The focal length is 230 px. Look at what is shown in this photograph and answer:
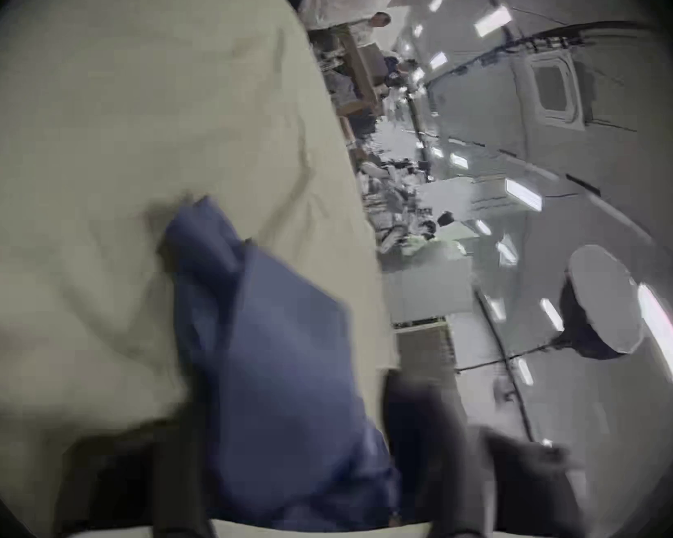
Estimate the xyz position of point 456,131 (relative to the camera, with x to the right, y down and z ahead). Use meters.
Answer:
(4.182, -4.748, 6.484)

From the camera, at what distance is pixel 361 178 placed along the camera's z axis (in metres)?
3.754

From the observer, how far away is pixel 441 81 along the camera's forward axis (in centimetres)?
582.1

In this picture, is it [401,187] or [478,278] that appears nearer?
[401,187]

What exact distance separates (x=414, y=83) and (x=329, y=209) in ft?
28.808

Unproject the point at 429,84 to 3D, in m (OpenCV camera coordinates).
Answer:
(3.333, -6.428, 6.042)

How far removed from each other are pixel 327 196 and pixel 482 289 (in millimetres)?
9151

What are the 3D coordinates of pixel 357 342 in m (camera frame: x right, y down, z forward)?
(0.046, 0.158, 0.481)

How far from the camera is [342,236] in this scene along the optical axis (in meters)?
0.502

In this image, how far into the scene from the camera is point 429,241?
3995 millimetres

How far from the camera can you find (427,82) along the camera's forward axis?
595.5 centimetres

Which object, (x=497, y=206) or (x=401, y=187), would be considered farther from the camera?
(x=497, y=206)

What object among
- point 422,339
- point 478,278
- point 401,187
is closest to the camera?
point 422,339

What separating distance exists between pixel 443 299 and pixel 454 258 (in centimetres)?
68.6

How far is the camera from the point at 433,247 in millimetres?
3870

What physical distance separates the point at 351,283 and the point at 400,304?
336.0 cm

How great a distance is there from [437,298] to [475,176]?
485.5cm

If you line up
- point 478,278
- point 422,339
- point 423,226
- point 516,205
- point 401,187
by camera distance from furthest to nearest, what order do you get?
1. point 478,278
2. point 516,205
3. point 401,187
4. point 423,226
5. point 422,339

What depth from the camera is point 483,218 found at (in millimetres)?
5593

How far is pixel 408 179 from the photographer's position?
367.9 centimetres

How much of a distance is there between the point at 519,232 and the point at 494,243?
1.177 meters

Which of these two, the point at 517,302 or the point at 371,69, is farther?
the point at 517,302

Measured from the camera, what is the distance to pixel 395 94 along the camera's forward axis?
238.41 inches
